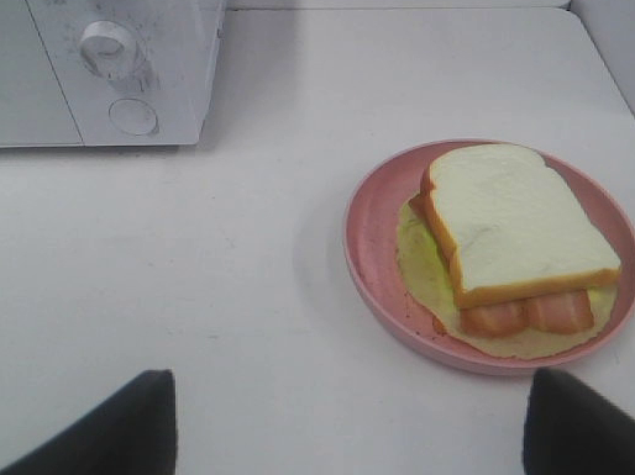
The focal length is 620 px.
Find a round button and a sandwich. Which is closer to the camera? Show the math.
Round button: pixel (132, 116), depth: about 48.3 cm
Sandwich: pixel (503, 253), depth: about 39.8 cm
Compare the depths: 39.8 < 48.3
Answer: sandwich
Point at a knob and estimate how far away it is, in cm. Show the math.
Position in the image: (110, 49)
Opposite edges: (90, 69), (128, 31)
Size in pixels = sqrt((128 - 90)^2 + (69 - 31)^2) = 54 px
Actual size: about 3.8 cm
Depth = focal length * actual size / size in pixels = 620 * 3.8 / 54 = 43.6 cm
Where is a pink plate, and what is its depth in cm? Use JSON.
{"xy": [373, 206], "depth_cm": 47.2}
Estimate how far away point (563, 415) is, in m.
0.104
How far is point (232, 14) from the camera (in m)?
0.675
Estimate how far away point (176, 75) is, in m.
0.458
